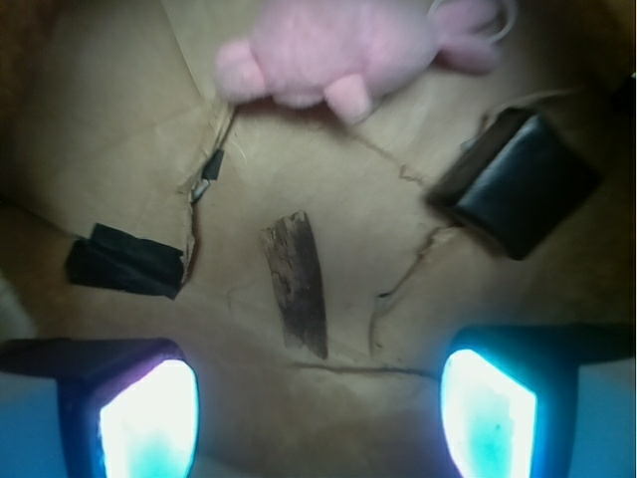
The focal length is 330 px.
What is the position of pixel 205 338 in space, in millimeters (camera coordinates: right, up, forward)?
(-48, -47, 161)

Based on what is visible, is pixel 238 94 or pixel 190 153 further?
pixel 190 153

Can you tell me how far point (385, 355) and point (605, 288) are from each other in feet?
0.353

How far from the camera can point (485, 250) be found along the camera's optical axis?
0.147m

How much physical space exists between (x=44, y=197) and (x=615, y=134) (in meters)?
0.258

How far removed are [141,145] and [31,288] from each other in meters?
0.072

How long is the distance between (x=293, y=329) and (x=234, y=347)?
0.117 ft

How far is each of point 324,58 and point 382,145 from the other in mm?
52

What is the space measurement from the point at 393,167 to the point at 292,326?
0.273ft

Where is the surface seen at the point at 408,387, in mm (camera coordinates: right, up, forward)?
(52, -71, 158)

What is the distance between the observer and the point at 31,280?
0.401 feet

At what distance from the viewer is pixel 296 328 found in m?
0.147

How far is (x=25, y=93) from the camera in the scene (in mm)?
135

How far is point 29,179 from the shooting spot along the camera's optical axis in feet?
0.472

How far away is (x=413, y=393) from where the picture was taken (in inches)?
6.18

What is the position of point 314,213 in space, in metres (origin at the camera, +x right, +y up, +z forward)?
(0.005, 0.014, 0.150)

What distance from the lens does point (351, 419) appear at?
0.148 metres

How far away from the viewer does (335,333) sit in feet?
0.531

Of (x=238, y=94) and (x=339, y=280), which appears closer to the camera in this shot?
(x=238, y=94)

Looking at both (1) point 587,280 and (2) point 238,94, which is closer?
(2) point 238,94

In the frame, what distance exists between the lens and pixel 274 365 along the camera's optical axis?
162mm
